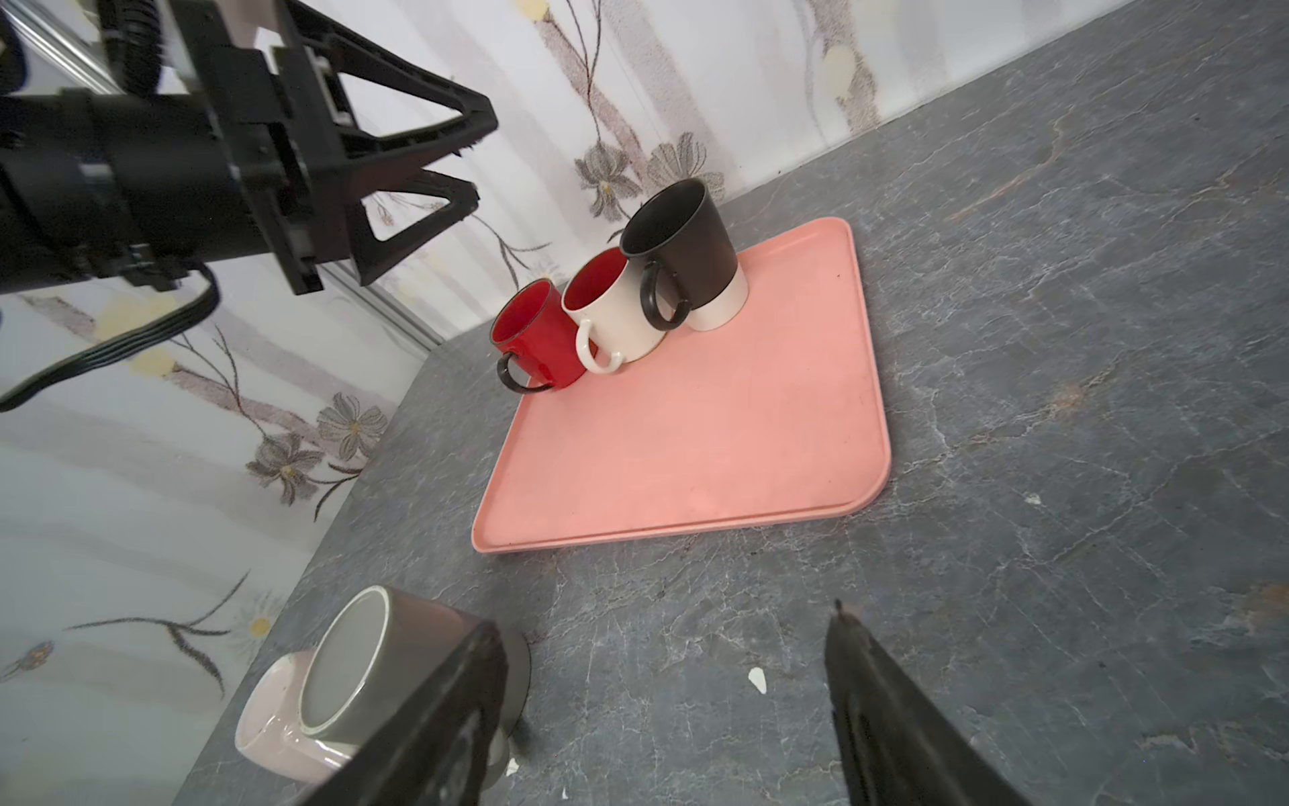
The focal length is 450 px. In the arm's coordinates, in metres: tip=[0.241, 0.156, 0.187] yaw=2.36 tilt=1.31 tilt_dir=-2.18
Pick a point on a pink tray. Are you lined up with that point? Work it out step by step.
Pink tray: at (732, 432)
Spot straight below the gripper: (888, 764)
Error right in the image ≈ -0.044 m
Error up in the image ≈ 0.192 m
Image right, in the arm's axes = (cos(yaw), sin(yaw)) = (cos(2.36), sin(2.36)) = (-0.710, 0.704)
Image up, in the arm's axes = (-sin(yaw), cos(yaw)) = (-0.704, -0.710)
Move = error right * image right + error up * image up = -0.044 * (-0.710, 0.704) + 0.192 * (-0.704, -0.710) = (-0.104, -0.167) m
New position = tip + move = (0.241, 0.156) + (-0.104, -0.167) = (0.137, -0.011) m
Length of the move = sqrt((-0.104)^2 + (-0.167)^2) = 0.197 m
Lined up (within 0.02 m)? 0.197 >= 0.02, so no
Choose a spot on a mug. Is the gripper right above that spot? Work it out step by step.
Mug: at (677, 244)
Spot straight below the gripper: (888, 764)
Error right in the image ≈ -0.026 m
Error up in the image ≈ 0.295 m
Image right, in the arm's axes = (cos(yaw), sin(yaw)) = (cos(2.36), sin(2.36)) = (-0.710, 0.704)
Image up, in the arm's axes = (-sin(yaw), cos(yaw)) = (-0.704, -0.710)
Move = error right * image right + error up * image up = -0.026 * (-0.710, 0.704) + 0.295 * (-0.704, -0.710) = (-0.189, -0.228) m
New position = tip + move = (0.241, 0.156) + (-0.189, -0.228) = (0.052, -0.072) m
Length of the move = sqrt((-0.189)^2 + (-0.228)^2) = 0.296 m
Lined up (within 0.02 m)? 0.296 >= 0.02, so no
